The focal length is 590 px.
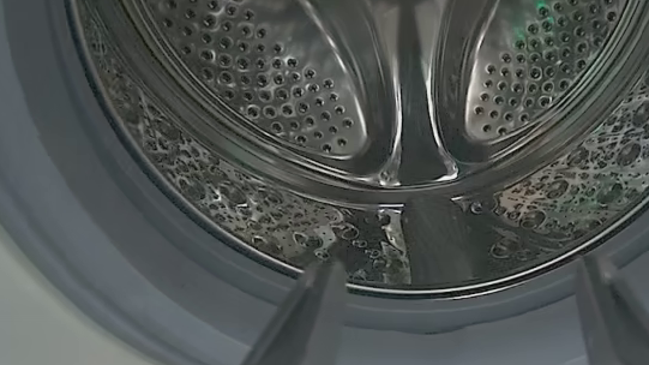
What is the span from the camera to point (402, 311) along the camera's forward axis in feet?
0.899

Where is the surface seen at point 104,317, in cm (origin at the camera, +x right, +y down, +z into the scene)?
(-7.6, 4.8, 22.4)

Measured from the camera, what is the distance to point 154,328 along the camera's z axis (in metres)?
0.226

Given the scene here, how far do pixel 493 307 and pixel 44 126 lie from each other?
0.192 meters

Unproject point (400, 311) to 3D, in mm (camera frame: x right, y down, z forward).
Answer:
(36, 62, 274)

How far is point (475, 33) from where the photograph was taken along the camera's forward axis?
0.497m

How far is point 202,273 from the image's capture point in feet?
0.804

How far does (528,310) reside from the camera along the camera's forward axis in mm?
263

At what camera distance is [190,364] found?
23.5 centimetres

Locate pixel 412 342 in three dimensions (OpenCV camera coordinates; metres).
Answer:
(0.039, 0.072, 0.257)

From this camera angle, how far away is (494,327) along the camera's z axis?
26.1 cm

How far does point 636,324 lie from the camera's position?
7.5cm

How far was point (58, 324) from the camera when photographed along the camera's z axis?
230mm
